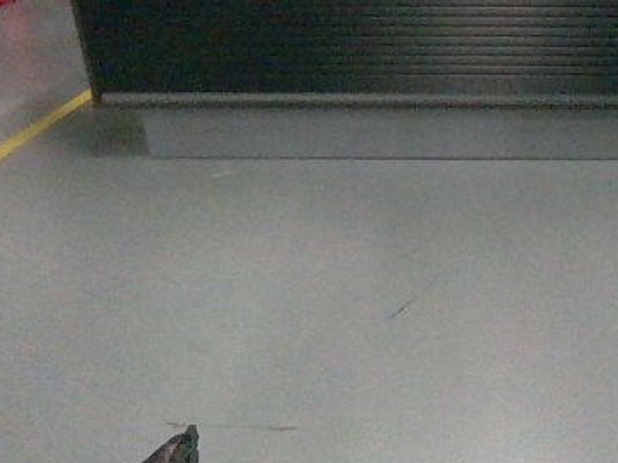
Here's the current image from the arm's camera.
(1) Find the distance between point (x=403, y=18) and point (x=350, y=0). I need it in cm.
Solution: 11.7 cm.
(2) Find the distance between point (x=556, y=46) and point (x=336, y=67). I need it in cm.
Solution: 48.4 cm.
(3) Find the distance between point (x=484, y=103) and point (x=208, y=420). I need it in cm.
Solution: 100.5 cm.
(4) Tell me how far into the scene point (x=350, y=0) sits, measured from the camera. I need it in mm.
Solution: 1553 mm.
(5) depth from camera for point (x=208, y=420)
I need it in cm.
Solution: 92.2 cm.
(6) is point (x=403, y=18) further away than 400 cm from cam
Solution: No.
